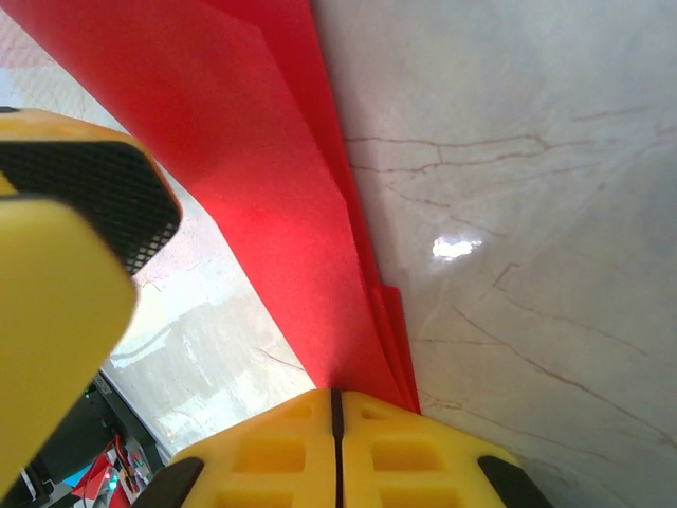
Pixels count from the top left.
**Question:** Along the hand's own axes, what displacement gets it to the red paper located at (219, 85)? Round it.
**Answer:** Left: 2 centimetres, up: 7 centimetres, forward: 1 centimetre

